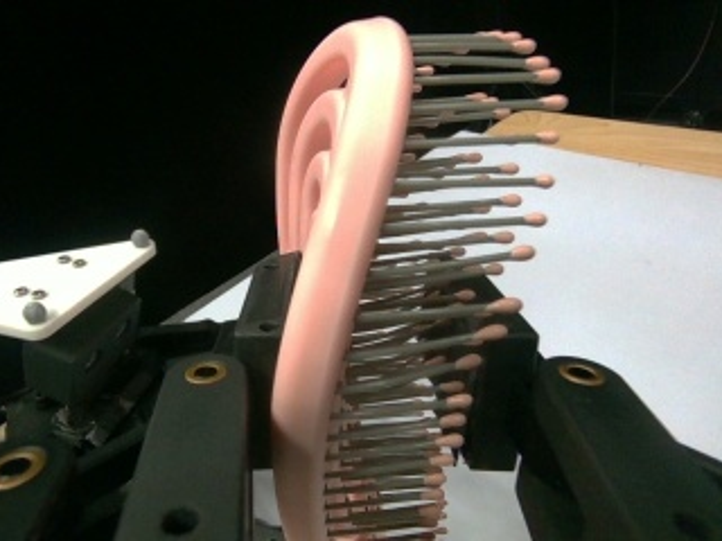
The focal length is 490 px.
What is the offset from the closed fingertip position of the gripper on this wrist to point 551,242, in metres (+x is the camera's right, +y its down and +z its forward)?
(0.146, -0.028, 0.278)

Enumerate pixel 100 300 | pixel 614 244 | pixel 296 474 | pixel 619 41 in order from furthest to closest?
pixel 619 41, pixel 614 244, pixel 100 300, pixel 296 474

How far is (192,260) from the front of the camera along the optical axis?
3.393 ft

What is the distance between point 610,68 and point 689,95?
20.9 centimetres

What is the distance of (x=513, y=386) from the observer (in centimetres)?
8.0

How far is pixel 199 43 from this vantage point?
35.55 inches

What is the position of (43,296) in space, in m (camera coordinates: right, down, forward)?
(-0.121, 0.010, 0.175)

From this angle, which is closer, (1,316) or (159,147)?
(1,316)

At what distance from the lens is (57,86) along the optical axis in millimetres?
753

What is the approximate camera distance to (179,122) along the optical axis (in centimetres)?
91.4

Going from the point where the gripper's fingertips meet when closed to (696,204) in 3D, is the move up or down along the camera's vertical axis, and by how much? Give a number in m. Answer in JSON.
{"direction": "up", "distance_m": 0.055}

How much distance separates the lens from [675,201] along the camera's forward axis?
388 mm

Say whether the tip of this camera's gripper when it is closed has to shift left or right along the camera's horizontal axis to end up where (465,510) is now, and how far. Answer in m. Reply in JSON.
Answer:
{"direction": "right", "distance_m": 0.054}

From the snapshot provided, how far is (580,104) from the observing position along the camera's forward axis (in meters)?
1.43

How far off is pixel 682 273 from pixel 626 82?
4.117 feet

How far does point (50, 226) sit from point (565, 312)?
0.82m

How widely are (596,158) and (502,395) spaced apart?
17.29 inches

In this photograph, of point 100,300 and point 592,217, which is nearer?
point 100,300

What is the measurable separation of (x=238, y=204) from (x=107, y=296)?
903 mm

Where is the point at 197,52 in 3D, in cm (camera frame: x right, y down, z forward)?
(-31.3, -41.5, 90.5)

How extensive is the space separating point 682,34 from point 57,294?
1517 millimetres

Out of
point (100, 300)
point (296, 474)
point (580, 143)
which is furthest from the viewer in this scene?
point (580, 143)

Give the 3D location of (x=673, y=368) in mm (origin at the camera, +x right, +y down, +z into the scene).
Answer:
(171, 54, 286)

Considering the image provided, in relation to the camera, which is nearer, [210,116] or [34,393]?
[34,393]

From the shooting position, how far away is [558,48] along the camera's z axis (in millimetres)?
1359

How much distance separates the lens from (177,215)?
0.97 metres

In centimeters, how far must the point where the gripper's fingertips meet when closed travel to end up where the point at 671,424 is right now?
22.9
